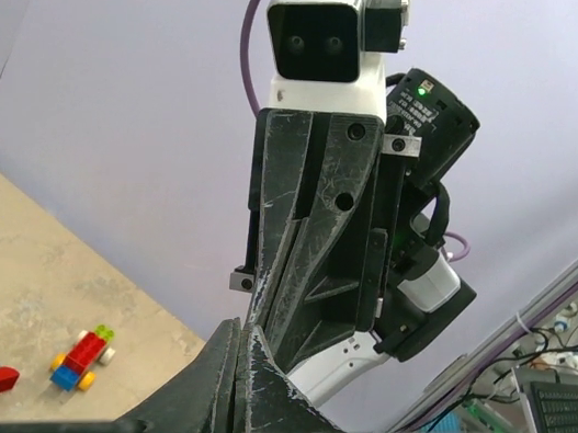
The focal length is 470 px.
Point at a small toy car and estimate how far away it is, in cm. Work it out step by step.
Pixel: (72, 376)
Opposite edges: (60, 387), (108, 328)
Size in the image = √((108 - 60)² + (387 - 328)²) = 76 px
True size ≈ 11.3 cm
Depth = focal length × true size / size in the image = 470 × 11.3 / 76 = 69.9 cm
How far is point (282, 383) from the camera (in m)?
0.095
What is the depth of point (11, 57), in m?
0.904
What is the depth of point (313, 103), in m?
0.228
